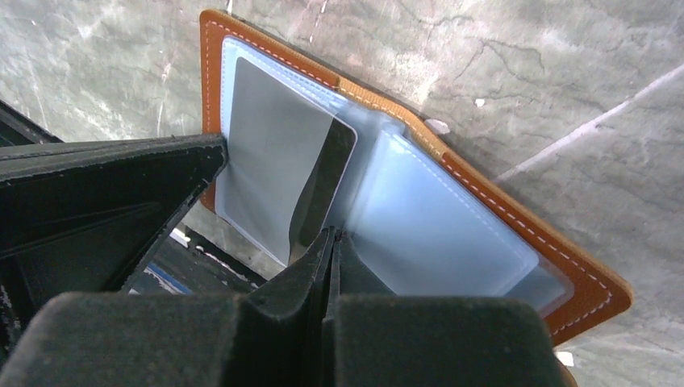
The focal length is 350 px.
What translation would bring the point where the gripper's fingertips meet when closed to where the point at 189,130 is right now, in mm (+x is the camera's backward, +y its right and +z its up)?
(-19, -71, 48)

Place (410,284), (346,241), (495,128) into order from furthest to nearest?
(410,284), (346,241), (495,128)

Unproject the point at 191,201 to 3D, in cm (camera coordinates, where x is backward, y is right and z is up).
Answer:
(-14.7, -6.6, -0.4)

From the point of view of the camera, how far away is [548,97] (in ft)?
0.310

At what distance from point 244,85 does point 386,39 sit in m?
0.057

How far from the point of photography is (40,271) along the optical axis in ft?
0.375

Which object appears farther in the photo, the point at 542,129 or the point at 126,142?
the point at 126,142

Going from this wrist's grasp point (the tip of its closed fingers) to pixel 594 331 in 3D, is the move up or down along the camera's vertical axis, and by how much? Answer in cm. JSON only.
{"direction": "down", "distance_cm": 3.2}

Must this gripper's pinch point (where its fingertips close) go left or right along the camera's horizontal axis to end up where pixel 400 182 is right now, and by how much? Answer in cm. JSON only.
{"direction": "right", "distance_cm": 2.4}

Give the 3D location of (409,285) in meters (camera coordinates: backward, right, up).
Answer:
(-0.146, 0.026, -0.039)

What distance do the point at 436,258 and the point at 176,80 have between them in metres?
0.135

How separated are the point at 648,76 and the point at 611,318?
0.077 m

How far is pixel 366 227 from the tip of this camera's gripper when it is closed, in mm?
16

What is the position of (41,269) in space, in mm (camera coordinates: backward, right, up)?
(-114, -101, -26)

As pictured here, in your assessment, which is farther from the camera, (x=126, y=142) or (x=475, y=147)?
(x=126, y=142)

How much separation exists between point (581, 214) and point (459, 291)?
2.03 inches

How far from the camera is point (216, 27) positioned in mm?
126

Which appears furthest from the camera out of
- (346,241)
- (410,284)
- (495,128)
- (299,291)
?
(410,284)

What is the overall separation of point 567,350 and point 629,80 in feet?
0.338

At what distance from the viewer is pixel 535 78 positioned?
94mm

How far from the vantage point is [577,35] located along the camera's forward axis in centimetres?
8.5

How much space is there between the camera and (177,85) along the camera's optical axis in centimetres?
15.6

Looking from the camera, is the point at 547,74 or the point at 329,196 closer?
the point at 547,74

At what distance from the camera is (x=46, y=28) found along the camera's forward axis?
0.178 metres

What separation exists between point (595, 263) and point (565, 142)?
41 millimetres

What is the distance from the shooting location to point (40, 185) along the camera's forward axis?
107 mm

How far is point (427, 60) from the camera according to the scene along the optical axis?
10.3cm
